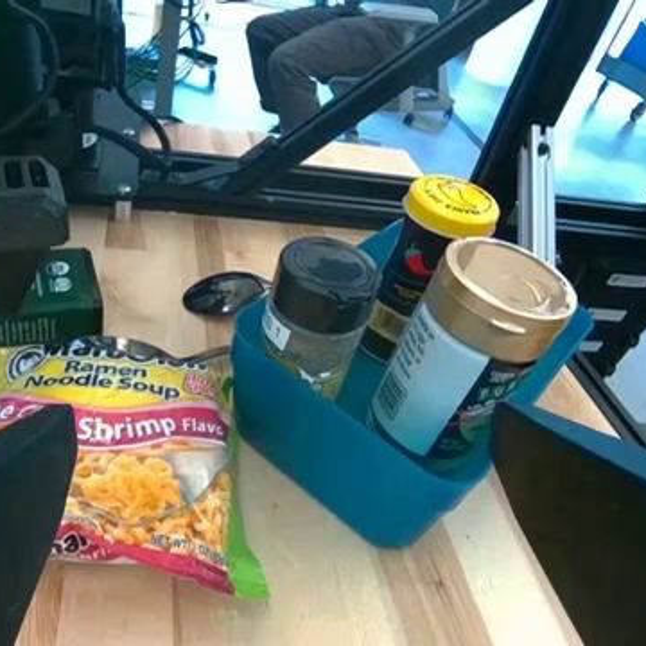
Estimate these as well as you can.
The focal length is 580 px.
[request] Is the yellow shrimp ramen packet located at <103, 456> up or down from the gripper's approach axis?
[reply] It's down in the gripper's frame.
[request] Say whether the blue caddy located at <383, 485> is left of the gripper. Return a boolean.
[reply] False
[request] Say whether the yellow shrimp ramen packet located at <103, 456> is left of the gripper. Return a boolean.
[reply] True
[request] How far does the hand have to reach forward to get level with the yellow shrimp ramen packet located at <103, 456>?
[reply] I'd say 10.6cm.
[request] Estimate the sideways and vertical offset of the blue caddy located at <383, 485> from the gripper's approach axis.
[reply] It's 4.9cm right and 8.8cm down.
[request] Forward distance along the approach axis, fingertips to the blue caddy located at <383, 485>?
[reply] Roughly 10.8cm.
